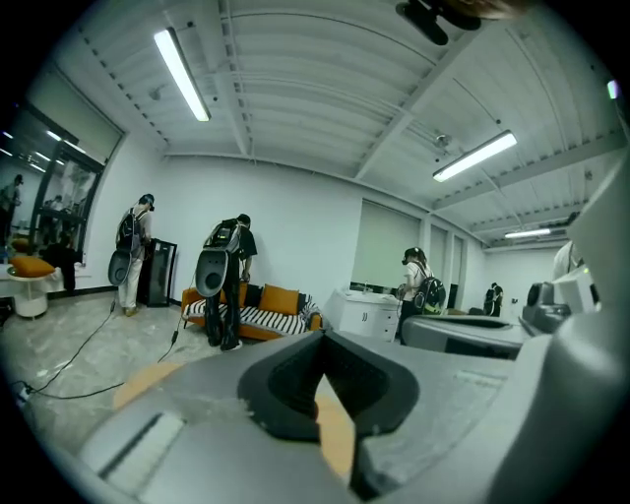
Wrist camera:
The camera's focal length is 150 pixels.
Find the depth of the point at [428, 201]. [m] 2.56
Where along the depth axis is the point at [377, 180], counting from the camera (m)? 2.36
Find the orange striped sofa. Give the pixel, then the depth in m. [267, 300], 1.88 m
